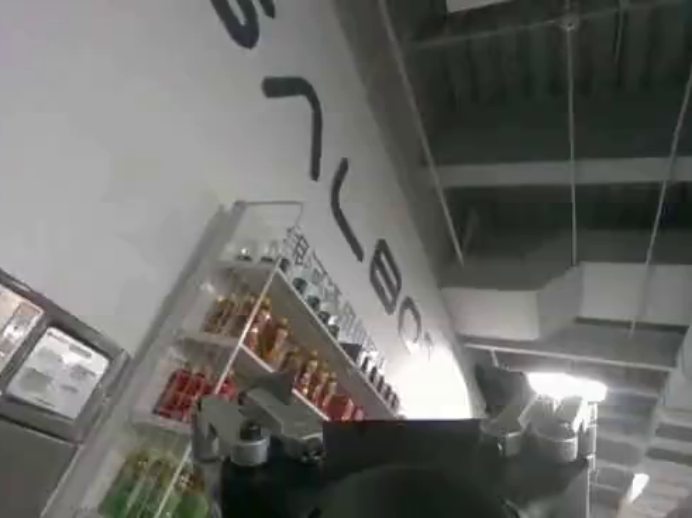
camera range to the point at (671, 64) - 3395 mm
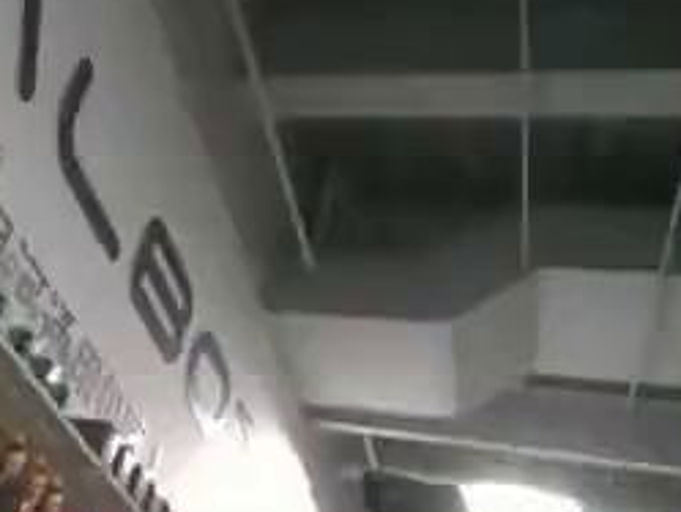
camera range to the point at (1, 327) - 1803 mm
